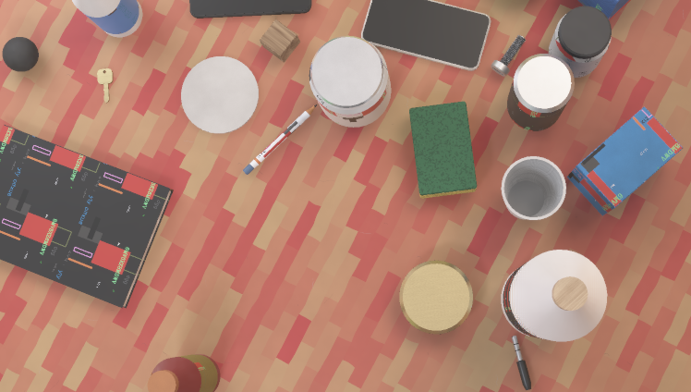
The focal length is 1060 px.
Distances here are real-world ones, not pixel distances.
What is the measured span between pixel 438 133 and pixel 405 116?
0.202ft

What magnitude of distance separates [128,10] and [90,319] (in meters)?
0.374

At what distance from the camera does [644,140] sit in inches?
45.74

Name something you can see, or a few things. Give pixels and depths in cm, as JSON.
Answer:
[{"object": "plug", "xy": [521, 365], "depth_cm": 122.7}, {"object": "ball", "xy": [20, 54], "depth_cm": 129.3}, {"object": "bottle", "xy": [184, 379], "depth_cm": 113.0}, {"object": "coaster", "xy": [220, 94], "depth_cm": 130.2}]

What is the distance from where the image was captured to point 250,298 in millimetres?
1274

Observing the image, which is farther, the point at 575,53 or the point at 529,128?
the point at 529,128

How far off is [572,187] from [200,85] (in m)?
0.467

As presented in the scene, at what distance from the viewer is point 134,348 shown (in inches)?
50.39

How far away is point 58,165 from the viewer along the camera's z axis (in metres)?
1.297

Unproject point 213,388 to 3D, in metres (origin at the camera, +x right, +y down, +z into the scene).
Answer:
(-0.154, 0.226, 1.246)

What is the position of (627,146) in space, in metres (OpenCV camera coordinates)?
(0.311, -0.054, 1.163)

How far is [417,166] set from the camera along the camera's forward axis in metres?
1.237

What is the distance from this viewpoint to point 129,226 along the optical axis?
4.201ft

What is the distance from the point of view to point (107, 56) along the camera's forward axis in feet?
4.347

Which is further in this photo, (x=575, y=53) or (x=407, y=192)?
(x=407, y=192)

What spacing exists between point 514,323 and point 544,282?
19.4 cm

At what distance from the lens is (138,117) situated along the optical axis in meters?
1.312
